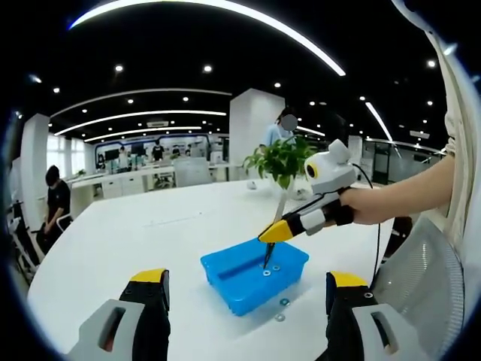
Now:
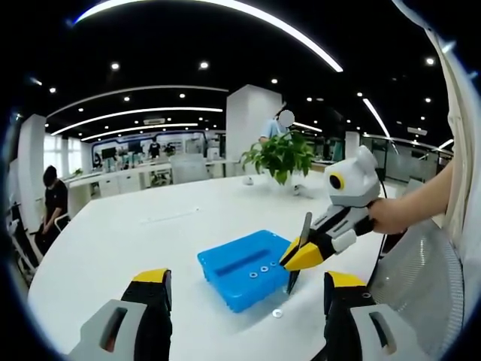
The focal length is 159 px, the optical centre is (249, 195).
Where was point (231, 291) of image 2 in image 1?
[234, 295]
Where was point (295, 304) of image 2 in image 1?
[298, 307]
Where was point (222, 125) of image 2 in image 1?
[226, 129]
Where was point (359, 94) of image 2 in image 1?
[362, 98]
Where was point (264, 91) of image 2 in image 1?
[267, 95]
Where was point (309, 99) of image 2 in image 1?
[312, 103]
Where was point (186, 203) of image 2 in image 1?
[189, 206]
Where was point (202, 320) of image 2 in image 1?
[204, 323]
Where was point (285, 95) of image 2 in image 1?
[288, 100]
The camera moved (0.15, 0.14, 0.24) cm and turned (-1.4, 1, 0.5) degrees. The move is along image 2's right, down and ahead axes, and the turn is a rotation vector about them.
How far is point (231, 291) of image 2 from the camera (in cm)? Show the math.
Same point in image 1: (234, 295)
Lens distortion: too large to triangulate
Depth ≈ 23.6 cm
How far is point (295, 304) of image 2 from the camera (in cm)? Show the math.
Same point in image 1: (298, 307)
Lens distortion: too large to triangulate
Depth ≈ 20.8 cm
